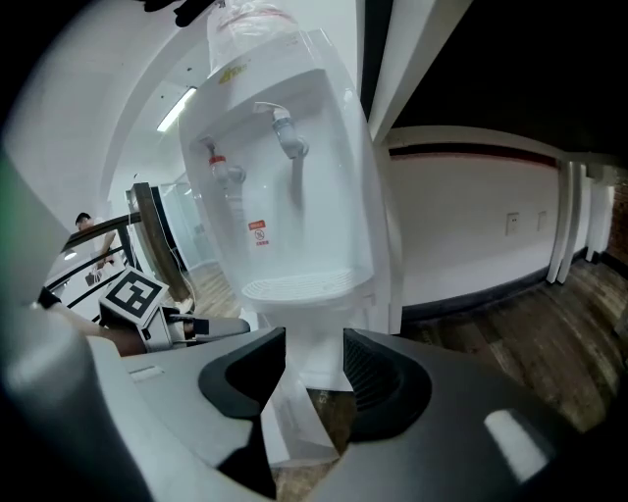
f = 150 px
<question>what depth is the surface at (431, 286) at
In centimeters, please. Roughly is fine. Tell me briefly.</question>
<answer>The surface at (431, 286) is at a depth of 45 cm.</answer>
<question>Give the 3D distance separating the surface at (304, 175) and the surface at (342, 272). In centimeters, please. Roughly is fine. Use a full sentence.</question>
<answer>The vector from the surface at (304, 175) to the surface at (342, 272) has a length of 16 cm.</answer>
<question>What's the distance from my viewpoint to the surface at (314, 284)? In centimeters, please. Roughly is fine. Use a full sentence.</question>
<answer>The camera sees the surface at (314, 284) at a depth of 23 cm.</answer>
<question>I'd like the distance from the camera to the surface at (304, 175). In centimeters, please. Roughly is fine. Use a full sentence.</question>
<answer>Along the camera's viewing axis, the surface at (304, 175) is 20 cm out.</answer>
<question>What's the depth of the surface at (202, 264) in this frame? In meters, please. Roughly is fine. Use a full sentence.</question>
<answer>The distance from the camera to the surface at (202, 264) is 3.35 m.</answer>
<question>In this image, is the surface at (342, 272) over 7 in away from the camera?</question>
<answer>Yes.</answer>
